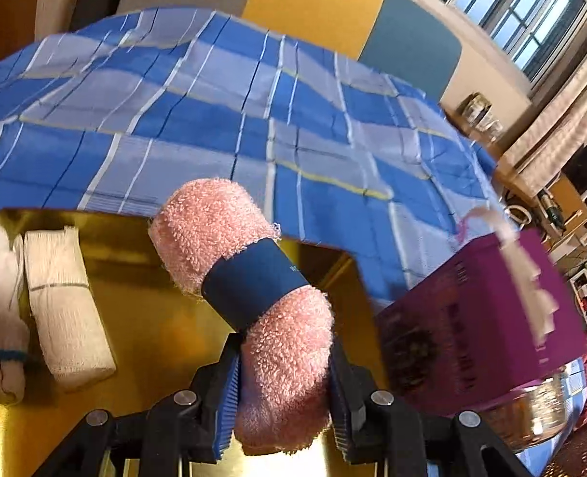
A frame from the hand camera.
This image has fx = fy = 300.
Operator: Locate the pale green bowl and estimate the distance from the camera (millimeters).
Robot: I'd need a view that shows the pale green bowl, and this one doesn't.
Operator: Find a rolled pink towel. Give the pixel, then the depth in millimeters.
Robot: (240, 263), 115 millimeters
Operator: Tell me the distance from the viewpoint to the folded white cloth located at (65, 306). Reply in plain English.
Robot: The z-distance from the camera to the folded white cloth located at (65, 306) is 135 millimeters.
